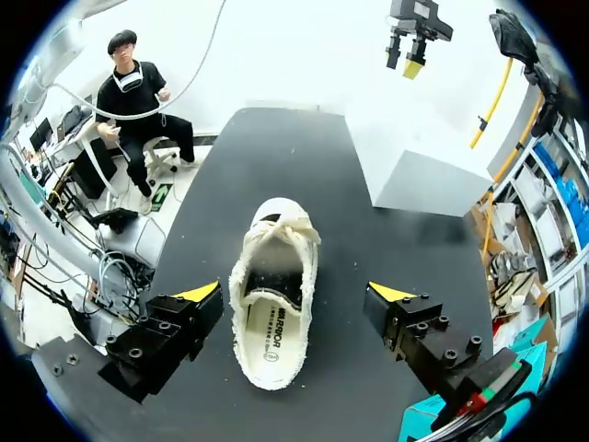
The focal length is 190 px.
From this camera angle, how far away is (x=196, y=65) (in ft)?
3.427

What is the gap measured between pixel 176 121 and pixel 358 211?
4.491 ft

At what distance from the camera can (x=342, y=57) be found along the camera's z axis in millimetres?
985

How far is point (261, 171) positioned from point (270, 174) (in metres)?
0.020

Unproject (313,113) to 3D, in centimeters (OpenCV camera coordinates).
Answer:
(5.8, -34.7, 57.4)

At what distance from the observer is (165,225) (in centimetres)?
110.0

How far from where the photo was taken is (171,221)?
112.5cm

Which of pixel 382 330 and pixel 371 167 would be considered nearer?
pixel 382 330

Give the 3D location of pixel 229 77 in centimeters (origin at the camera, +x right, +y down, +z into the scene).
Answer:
(-52.3, -111.5, 117.4)

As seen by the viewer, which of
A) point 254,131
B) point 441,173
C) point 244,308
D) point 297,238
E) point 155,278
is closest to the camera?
point 244,308

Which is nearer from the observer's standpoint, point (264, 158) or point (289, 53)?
point (264, 158)

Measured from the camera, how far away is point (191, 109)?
1.396 meters

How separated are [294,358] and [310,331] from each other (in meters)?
0.056

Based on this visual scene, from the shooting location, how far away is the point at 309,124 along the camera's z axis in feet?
1.722

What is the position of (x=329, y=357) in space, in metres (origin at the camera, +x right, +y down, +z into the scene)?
(0.045, 0.183, 0.206)

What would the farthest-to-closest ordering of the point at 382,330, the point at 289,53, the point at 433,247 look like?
the point at 289,53 → the point at 433,247 → the point at 382,330

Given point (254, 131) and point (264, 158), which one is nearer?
point (264, 158)

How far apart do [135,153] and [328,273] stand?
1.336 metres

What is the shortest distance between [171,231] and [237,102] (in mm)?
1490

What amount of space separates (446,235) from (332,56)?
4.425 feet

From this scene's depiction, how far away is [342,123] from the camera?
1.797 feet

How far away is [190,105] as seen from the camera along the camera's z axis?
1362 mm

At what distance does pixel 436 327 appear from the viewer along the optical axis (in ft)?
0.168
